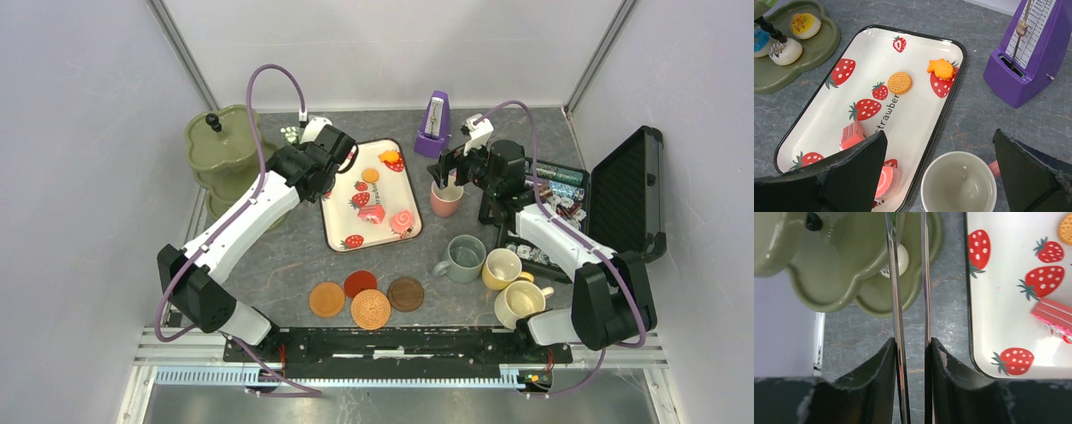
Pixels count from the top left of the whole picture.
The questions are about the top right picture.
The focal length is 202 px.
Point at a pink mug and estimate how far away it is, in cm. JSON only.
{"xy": [959, 187], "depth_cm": 27.8}
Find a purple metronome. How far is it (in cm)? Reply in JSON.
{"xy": [1030, 51], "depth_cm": 27.5}
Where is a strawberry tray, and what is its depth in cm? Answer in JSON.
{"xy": [909, 112], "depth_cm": 37.2}
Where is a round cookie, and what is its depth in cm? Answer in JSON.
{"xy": [899, 82], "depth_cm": 39.1}
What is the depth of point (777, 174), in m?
0.357
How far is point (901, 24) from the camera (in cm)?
47.7
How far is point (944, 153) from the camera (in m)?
0.336
